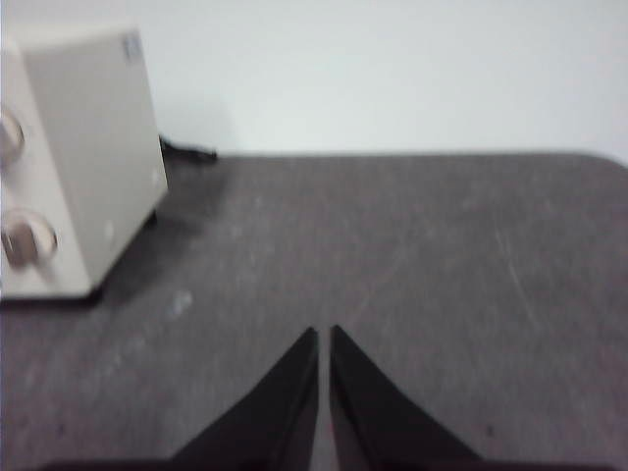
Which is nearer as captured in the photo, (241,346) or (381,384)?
(381,384)

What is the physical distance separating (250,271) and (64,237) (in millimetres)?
156

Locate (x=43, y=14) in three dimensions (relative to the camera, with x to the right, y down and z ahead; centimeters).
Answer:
(-38.9, -30.8, 61.6)

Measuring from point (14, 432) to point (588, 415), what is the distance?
34.1 cm

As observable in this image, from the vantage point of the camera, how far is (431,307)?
363 millimetres

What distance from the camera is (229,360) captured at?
308 millimetres

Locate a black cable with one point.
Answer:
(187, 149)

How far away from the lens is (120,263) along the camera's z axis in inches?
16.43

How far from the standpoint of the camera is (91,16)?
2.028ft

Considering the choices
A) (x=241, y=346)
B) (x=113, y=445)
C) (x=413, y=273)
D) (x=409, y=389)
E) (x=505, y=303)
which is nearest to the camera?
(x=113, y=445)

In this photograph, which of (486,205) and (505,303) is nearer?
(505,303)

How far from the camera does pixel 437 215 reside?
52.1cm

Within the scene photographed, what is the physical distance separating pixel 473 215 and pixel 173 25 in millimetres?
485

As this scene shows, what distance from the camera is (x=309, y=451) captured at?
0.10 m

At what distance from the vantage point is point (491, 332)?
33.8 centimetres

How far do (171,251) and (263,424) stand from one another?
38.9 centimetres

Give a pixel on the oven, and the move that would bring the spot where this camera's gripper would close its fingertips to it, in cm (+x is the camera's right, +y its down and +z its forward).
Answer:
(69, 167), offset (-16.8, -7.4, 17.2)

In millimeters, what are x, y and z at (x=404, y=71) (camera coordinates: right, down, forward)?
(123, -243, 661)

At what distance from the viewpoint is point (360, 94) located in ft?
2.22
